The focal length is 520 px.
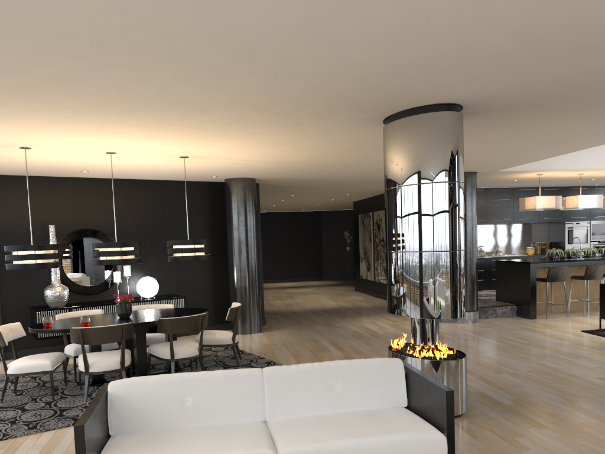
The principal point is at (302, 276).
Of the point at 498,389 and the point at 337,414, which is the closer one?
the point at 337,414

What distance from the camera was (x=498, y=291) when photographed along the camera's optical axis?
35.2 ft

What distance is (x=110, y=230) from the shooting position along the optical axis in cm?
850

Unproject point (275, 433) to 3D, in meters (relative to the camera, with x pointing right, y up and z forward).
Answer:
(-0.16, -0.92, 3.09)

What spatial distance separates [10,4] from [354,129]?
11.5ft

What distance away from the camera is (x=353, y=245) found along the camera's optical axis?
2035 cm

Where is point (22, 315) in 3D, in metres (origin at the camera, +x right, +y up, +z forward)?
(-4.22, -0.58, 7.87)

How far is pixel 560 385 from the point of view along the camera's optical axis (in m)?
5.52

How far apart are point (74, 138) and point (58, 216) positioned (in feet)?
10.5

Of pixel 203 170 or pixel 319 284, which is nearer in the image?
pixel 203 170

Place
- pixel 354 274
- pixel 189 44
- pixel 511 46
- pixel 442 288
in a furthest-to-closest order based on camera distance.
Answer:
1. pixel 354 274
2. pixel 442 288
3. pixel 511 46
4. pixel 189 44

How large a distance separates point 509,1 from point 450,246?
2.26 meters

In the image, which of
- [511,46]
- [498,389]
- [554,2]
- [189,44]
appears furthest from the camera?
[498,389]

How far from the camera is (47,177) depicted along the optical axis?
7970 mm

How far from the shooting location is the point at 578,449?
3883 millimetres

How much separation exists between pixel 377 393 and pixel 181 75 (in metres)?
2.47

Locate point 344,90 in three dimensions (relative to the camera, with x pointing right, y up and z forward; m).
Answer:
(0.31, 1.40, 3.93)

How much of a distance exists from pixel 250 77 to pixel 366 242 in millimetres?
11482

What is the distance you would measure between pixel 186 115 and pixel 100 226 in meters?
4.54

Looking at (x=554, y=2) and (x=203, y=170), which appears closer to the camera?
(x=554, y=2)

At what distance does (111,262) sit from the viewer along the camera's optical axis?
5.98 m

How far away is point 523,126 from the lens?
5.51m

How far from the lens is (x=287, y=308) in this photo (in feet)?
41.2
